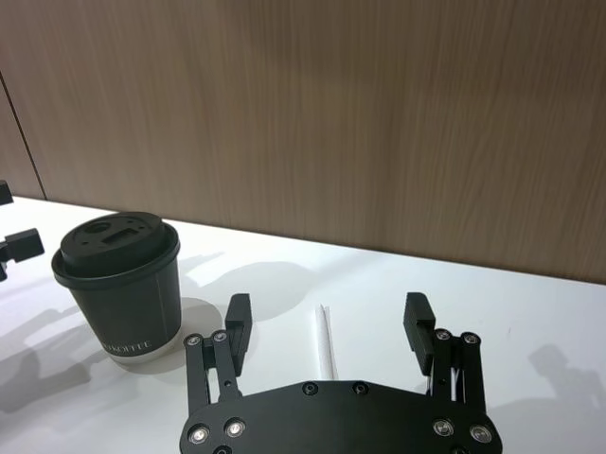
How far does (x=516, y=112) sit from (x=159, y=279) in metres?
0.333

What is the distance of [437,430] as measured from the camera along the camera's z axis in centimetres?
10.0

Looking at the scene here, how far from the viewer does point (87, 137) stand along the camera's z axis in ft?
1.679

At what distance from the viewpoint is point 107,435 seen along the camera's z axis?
0.250 m

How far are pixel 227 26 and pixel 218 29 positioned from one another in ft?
0.038

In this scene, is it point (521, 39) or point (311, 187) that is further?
point (311, 187)

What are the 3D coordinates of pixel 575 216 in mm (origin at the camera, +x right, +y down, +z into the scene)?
(260, -11, 354)

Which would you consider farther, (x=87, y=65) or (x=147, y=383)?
(x=87, y=65)

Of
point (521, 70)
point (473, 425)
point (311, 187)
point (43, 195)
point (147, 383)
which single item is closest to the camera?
point (473, 425)

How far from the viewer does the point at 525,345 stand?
1.028 ft

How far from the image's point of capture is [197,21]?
38.8 cm

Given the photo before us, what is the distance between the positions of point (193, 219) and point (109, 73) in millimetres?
209

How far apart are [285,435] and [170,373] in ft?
0.741

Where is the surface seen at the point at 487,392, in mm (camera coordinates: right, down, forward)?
(135, 123, 274)

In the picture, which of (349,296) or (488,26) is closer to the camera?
(488,26)

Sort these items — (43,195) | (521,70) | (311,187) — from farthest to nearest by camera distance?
(43,195) > (311,187) > (521,70)

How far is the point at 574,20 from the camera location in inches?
11.21

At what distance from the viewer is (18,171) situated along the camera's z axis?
59.3cm

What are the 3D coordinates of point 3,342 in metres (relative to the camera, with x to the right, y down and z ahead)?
(-0.267, 0.103, 0.327)

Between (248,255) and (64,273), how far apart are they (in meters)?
0.215

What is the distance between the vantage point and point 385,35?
1.099ft

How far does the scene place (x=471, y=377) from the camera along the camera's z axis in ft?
0.435

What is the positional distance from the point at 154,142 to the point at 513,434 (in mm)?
477
